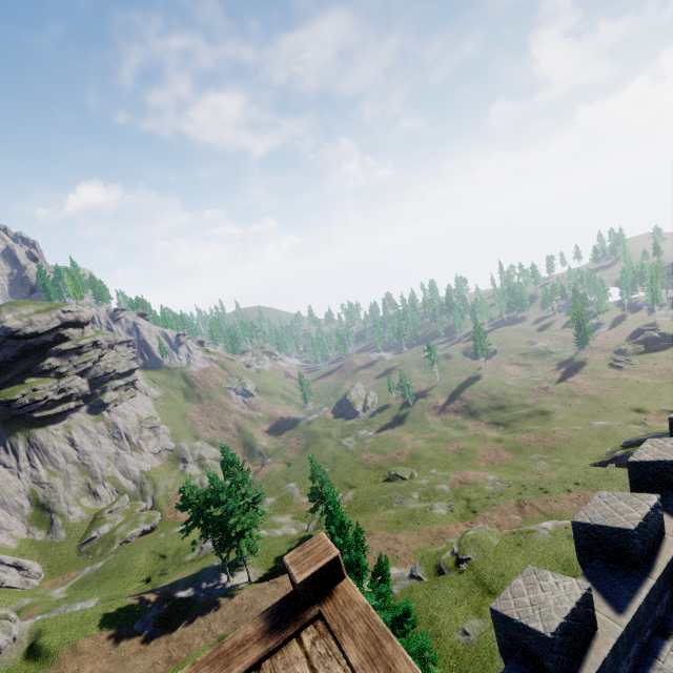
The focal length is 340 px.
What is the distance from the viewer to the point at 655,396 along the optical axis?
6084 cm

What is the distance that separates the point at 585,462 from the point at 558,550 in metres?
27.9

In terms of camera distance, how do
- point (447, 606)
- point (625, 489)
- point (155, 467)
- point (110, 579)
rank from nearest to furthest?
point (447, 606) < point (625, 489) < point (110, 579) < point (155, 467)

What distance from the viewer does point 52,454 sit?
6169 centimetres

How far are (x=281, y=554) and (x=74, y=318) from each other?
64742 millimetres

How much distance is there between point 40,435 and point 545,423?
92.8 m

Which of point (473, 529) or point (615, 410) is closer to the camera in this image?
point (473, 529)

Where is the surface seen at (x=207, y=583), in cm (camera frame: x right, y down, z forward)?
(-1398, 2677, 3653)

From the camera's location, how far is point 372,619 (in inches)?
76.1

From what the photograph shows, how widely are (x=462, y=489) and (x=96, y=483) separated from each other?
6471 cm

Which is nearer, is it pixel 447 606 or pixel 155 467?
pixel 447 606

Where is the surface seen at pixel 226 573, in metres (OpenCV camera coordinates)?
(-11.98, 25.85, 36.69)

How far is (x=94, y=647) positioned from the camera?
95.5ft

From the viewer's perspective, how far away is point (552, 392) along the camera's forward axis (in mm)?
71750

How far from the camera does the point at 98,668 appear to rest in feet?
91.2

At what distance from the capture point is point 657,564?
22.7 ft

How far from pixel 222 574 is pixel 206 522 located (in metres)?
7.72

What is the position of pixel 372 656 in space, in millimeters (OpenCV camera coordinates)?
(189, 1667, 1752)

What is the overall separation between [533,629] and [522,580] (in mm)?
1203

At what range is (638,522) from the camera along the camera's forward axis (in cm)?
687

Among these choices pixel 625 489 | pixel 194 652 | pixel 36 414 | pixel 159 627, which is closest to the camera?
pixel 194 652

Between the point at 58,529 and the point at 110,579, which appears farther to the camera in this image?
the point at 58,529

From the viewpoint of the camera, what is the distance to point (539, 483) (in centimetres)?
4247
